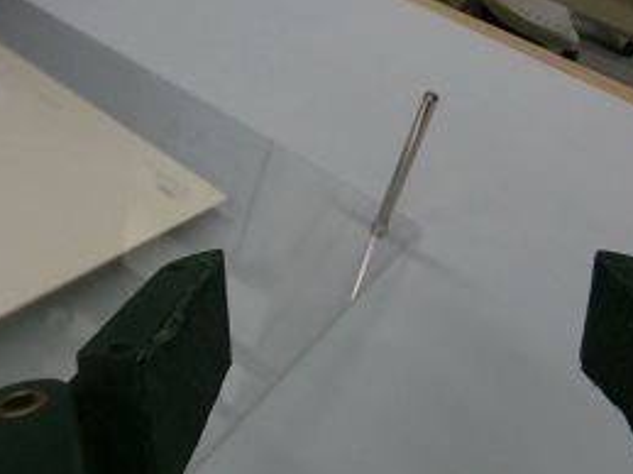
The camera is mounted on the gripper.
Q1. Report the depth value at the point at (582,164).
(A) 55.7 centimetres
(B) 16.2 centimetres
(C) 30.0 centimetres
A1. C

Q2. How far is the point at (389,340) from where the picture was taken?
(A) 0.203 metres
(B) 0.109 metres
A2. A

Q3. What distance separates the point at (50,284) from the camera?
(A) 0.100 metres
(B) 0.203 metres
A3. B

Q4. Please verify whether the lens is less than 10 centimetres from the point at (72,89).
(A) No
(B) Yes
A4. A

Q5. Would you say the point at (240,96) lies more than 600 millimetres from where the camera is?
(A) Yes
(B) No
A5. B

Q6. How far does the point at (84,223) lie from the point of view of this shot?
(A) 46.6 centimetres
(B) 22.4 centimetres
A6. B

